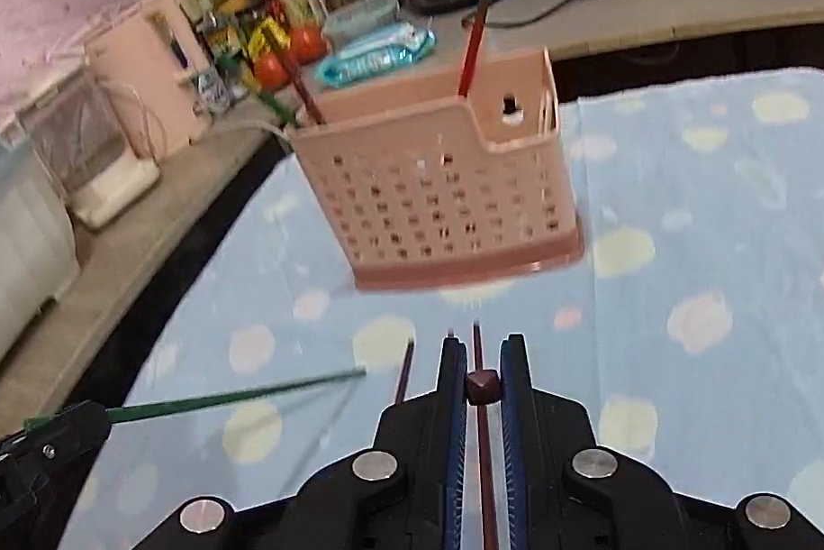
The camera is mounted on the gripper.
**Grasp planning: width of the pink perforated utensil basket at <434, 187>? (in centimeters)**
I'd estimate 18.0 cm.

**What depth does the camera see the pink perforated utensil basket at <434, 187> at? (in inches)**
I'd say 14.8 in.

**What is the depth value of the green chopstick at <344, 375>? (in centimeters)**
37.3 cm from the camera.

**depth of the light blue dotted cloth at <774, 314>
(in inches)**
I'd say 12.1 in.

